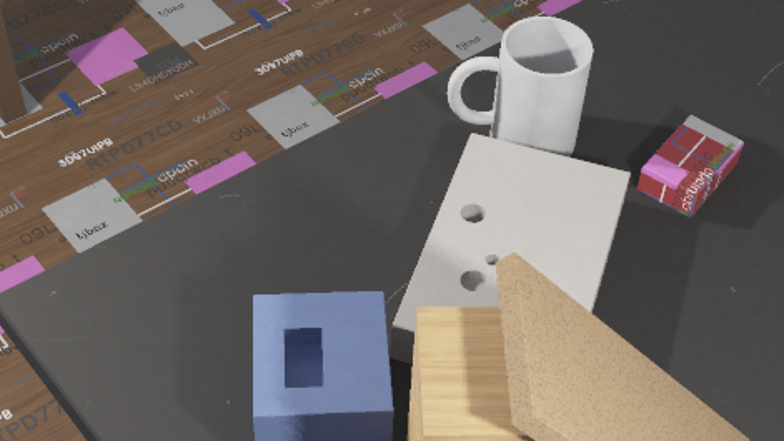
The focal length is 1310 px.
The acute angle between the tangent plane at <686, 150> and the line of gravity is 90 deg.
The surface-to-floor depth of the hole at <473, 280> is 0.7cm.
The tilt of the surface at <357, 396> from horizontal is 0 deg.
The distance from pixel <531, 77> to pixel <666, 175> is 12.7cm.
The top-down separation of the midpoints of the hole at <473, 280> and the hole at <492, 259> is 2.3cm.
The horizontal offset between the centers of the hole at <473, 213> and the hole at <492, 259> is 4.4cm.
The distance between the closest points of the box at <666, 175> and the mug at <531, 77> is 5.9cm.
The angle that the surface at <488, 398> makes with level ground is 0 deg.
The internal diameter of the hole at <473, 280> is 1.9cm.
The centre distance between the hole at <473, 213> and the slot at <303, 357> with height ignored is 18.7cm.
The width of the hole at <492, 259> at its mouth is 1.0cm.
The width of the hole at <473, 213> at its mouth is 1.8cm.
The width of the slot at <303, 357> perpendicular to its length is 2.3cm.
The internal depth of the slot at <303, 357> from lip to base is 1.7cm.
